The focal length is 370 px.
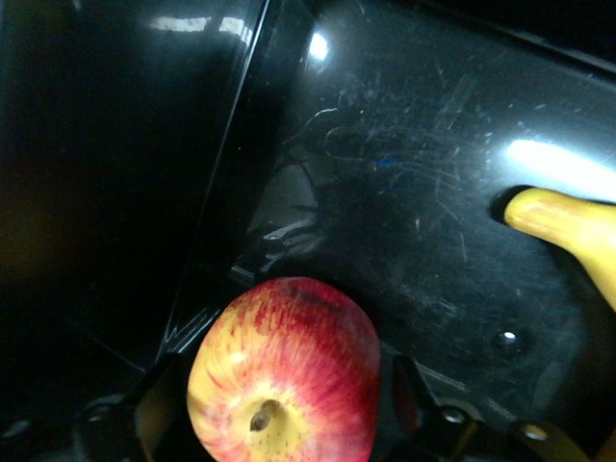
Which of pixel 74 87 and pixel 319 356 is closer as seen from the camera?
pixel 74 87

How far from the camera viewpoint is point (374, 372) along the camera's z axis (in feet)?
0.414

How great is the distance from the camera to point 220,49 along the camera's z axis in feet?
0.459

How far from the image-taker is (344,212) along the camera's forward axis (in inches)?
6.36

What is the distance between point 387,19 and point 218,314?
0.495 ft

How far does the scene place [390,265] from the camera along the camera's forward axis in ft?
0.532

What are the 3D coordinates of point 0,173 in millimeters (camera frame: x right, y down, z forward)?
(-72, -14, 86)

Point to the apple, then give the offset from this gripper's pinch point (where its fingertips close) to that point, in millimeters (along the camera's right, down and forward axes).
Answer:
[285, 380], offset (3, -19, -53)

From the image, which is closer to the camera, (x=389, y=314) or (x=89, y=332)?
(x=89, y=332)

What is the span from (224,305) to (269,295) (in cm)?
6.1

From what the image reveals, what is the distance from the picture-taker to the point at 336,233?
0.165 m

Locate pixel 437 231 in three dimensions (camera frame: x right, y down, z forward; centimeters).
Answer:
(5.2, -0.2, 15.5)

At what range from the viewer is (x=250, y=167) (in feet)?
0.546

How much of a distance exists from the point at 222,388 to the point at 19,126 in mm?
88

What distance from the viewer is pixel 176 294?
18.7 centimetres

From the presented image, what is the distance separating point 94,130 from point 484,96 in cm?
13.3

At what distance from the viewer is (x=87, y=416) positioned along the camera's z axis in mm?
105

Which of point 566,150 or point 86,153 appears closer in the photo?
point 86,153
